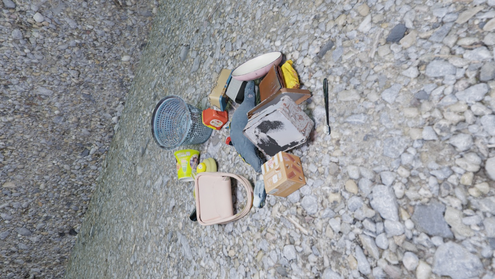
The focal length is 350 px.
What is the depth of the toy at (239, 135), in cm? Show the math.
Edge pixels: (247, 81), (256, 172)
Physical size across the line of sight ≈ 31.1 cm
Size in pixels = √((256 − 247)² + (172 − 81)²) = 91 px
Depth = focal length × physical size / size in pixels = 350 × 31.1 / 91 = 119.6 cm
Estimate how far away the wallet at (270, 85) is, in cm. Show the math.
Edge pixels: (279, 66), (261, 101)
Physical size across the line of sight ≈ 13.2 cm
Size in pixels = √((279 − 261)² + (101 − 66)²) = 39 px
Depth = focal length × physical size / size in pixels = 350 × 13.2 / 39 = 118.5 cm
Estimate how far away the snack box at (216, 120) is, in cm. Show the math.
Edge pixels: (202, 118), (228, 118)
Physical size across the line of sight ≈ 10.8 cm
Size in pixels = 228 − 202 = 26 px
Depth = focal length × physical size / size in pixels = 350 × 10.8 / 26 = 145.4 cm
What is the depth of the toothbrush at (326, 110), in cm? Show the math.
Edge pixels: (325, 78), (327, 134)
Physical size across the line of sight ≈ 16.1 cm
Size in pixels = √((327 − 325)² + (134 − 78)²) = 56 px
Depth = focal length × physical size / size in pixels = 350 × 16.1 / 56 = 100.6 cm
